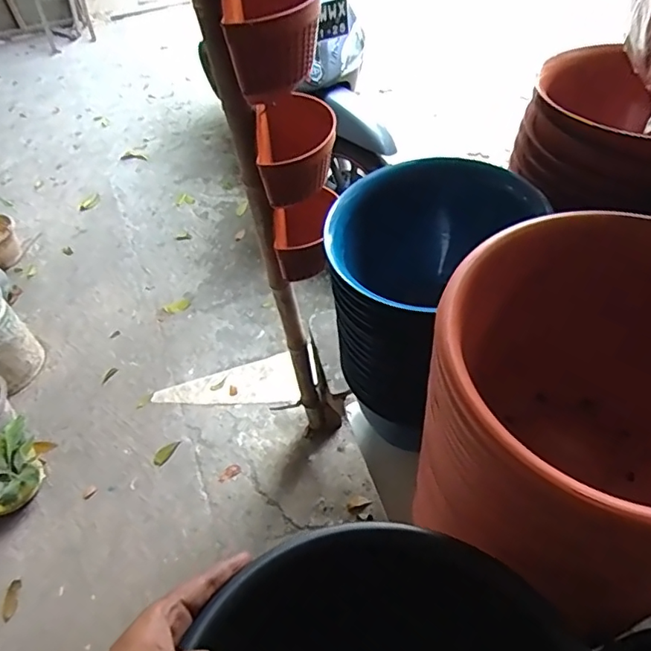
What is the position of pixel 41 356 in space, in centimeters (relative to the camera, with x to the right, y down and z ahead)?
(-94.1, 10.0, 175.4)

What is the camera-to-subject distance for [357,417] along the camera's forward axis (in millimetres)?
1054

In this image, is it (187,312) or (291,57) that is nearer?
(291,57)

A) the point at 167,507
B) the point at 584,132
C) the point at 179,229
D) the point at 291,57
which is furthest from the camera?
the point at 179,229

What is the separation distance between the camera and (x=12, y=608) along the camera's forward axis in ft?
4.303

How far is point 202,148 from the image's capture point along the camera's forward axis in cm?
274.0

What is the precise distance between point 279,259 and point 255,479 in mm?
775

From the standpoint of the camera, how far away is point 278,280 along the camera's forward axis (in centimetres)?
107.2

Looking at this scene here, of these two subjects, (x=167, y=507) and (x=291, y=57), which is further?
(x=167, y=507)

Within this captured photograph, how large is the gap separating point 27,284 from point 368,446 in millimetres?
1631

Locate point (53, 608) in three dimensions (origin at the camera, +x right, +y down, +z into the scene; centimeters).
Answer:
(-66.9, 69.7, 131.9)

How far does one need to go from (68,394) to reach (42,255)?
2.486ft

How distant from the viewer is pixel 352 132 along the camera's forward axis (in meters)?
1.607

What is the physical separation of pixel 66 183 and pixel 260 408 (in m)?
1.679

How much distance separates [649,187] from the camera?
0.778 m

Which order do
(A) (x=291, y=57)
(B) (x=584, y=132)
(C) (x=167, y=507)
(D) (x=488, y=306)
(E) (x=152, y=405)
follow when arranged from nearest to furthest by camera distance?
(D) (x=488, y=306) → (A) (x=291, y=57) → (B) (x=584, y=132) → (C) (x=167, y=507) → (E) (x=152, y=405)

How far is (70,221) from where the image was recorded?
2.169 m

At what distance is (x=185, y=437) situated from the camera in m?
1.582

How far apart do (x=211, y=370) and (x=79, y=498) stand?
1.732 feet

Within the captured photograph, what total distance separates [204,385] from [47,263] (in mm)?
932

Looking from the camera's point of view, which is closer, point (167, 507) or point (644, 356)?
point (644, 356)

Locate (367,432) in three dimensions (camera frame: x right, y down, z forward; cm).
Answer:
(8.0, 20.6, 103.1)

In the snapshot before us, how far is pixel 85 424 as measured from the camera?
1629 mm
